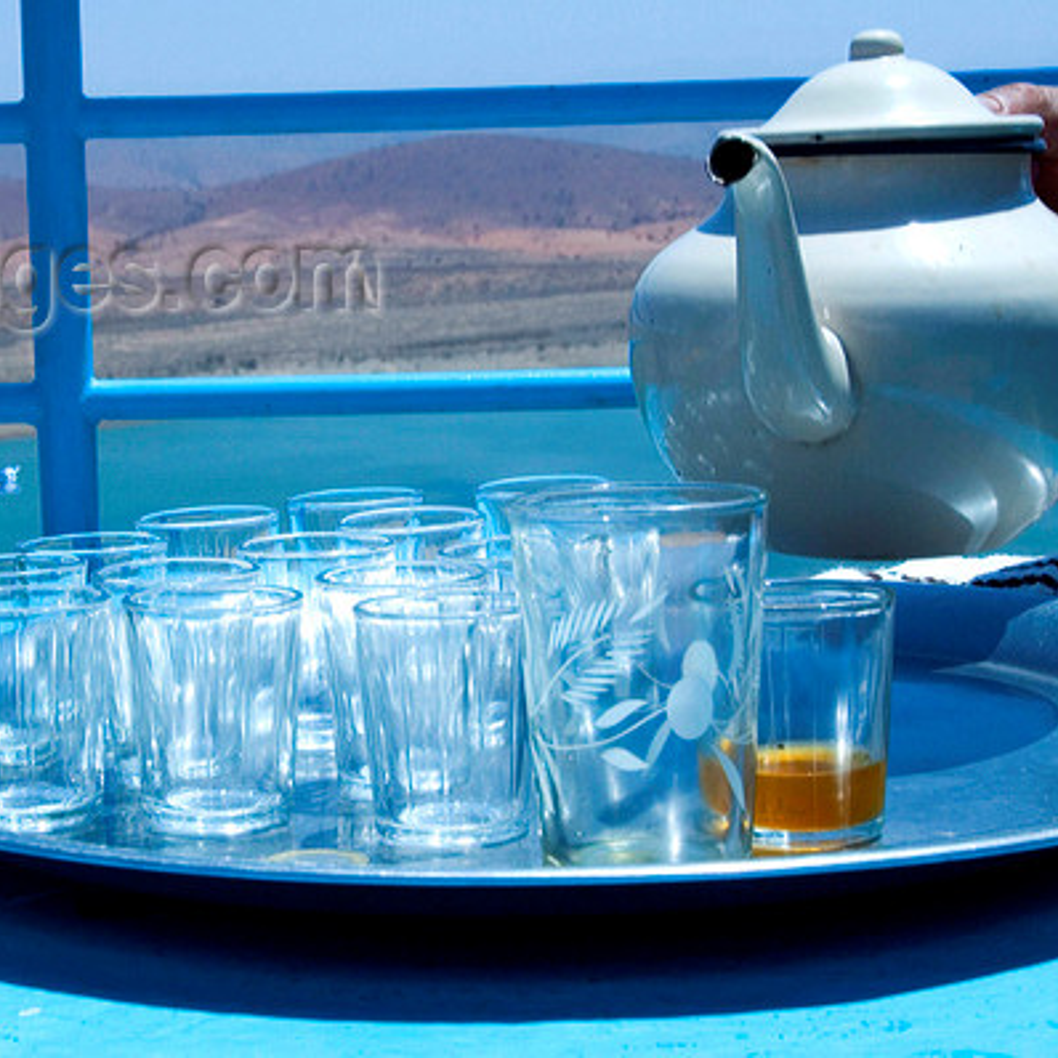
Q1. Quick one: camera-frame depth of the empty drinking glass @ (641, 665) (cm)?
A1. 83.0 centimetres.

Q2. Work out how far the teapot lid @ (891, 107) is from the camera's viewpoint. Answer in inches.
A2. 39.6 inches.

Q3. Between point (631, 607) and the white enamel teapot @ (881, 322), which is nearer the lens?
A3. Point (631, 607).

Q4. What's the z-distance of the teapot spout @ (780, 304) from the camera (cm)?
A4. 94.8 centimetres.

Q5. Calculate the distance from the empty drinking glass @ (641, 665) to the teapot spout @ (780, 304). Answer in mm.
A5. 178 millimetres.

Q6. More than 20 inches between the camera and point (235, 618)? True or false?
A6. True.

